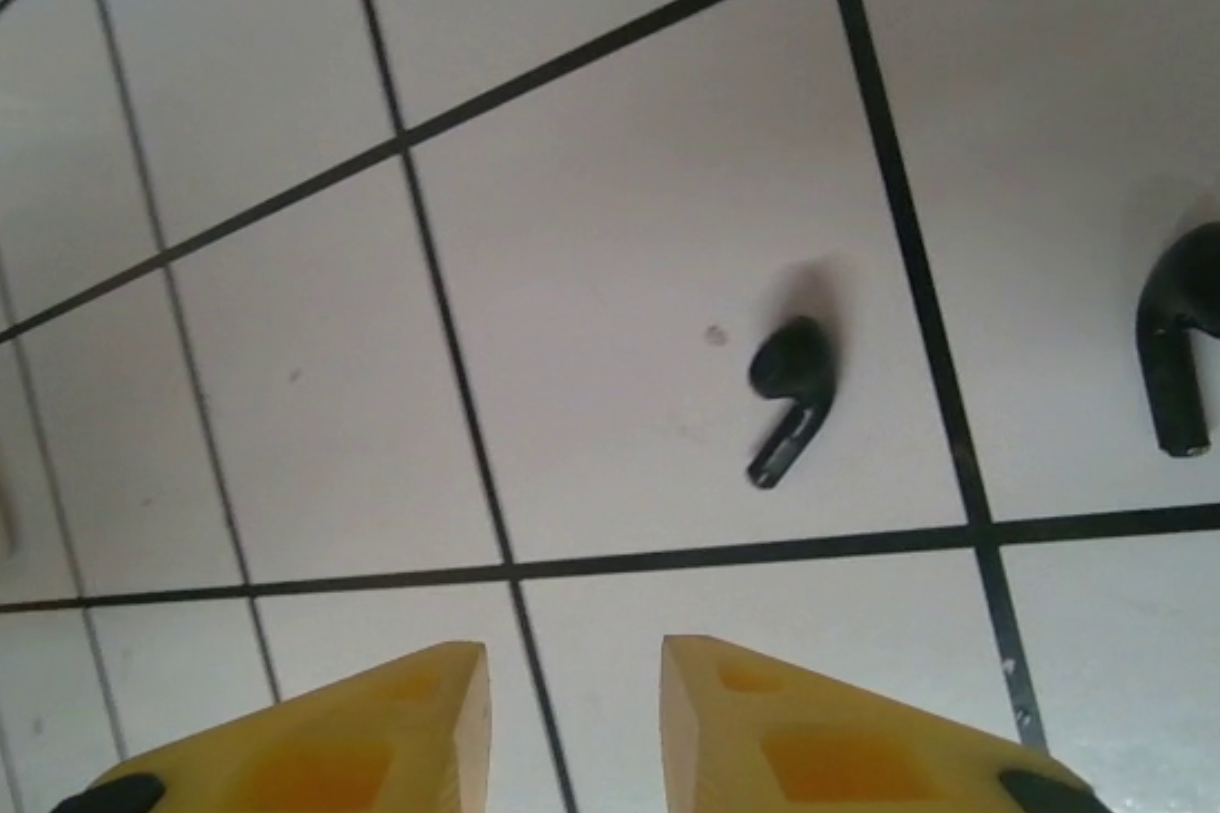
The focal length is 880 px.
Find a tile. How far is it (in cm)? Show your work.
Location: (624, 217)
Edges: (618, 54), (741, 542)
Size in the image = √((741 - 618)² + (542 - 54)²) = 503 px
Actual size ≈ 9.5 cm
Distance from the camera = focal length × actual size / size in the image = 880 × 9.5 / 503 = 16.6 cm
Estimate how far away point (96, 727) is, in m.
0.321
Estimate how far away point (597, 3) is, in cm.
16.6
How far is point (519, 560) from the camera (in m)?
0.197
